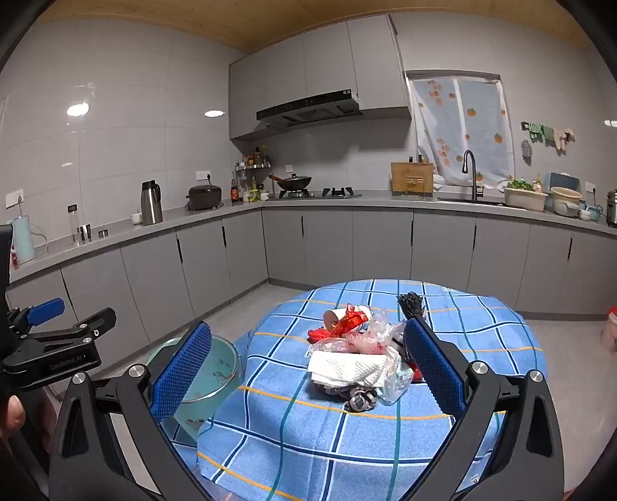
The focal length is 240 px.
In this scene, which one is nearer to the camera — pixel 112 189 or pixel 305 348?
pixel 305 348

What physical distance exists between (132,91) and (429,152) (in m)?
2.521

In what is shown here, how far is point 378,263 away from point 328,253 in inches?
15.20

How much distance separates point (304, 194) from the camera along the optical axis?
2021mm

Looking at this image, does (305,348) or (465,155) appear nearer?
(305,348)

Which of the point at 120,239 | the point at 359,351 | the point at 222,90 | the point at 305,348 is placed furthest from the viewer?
the point at 222,90

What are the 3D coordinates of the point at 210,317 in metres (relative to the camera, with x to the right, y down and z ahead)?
(-0.721, 0.485, 1.641)

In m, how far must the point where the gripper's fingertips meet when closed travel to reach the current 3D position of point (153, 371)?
0.085

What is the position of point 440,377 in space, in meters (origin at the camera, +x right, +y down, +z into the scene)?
(0.053, 0.049, 0.073)

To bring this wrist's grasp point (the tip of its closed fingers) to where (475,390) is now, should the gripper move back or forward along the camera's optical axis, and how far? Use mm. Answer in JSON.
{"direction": "back", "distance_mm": 75}

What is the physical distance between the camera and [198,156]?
1932mm

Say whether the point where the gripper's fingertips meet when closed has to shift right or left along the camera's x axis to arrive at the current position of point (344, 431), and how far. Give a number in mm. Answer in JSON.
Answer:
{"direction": "right", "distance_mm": 48}

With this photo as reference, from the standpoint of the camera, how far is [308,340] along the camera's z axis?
455mm

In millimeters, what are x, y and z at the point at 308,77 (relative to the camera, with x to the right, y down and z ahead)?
(21, -1511, 1640)

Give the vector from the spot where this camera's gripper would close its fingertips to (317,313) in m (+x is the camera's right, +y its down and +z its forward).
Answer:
(0.025, 0.107, 0.419)

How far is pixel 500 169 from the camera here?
1.419 meters

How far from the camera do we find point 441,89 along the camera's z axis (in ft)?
4.913

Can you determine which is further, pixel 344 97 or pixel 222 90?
pixel 222 90

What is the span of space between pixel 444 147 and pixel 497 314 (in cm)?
178.7

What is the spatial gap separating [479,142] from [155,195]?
245.9 cm

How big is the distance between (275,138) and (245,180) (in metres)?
0.553

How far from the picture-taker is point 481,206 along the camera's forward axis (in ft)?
3.752

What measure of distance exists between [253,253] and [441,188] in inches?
66.75

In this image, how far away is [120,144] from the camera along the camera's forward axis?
1250 mm

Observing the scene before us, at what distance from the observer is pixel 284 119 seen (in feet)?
6.478

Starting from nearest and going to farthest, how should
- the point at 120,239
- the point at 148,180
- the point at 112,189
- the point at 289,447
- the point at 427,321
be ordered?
the point at 289,447 < the point at 427,321 < the point at 120,239 < the point at 112,189 < the point at 148,180

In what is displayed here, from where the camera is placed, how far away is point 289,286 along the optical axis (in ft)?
6.839
